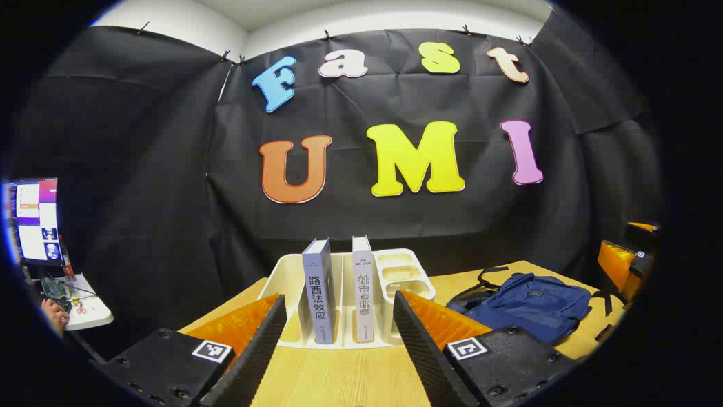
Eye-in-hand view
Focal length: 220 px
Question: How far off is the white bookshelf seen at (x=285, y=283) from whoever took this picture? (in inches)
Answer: about 20.1 inches

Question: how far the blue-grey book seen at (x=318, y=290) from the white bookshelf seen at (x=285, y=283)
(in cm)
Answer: about 21.5 centimeters

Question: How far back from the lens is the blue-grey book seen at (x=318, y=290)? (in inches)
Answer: about 13.6 inches

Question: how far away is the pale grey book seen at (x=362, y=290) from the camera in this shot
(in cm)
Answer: about 36.4 centimeters

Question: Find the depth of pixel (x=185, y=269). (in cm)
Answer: about 61.3 centimeters

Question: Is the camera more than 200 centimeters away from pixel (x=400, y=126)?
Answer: no

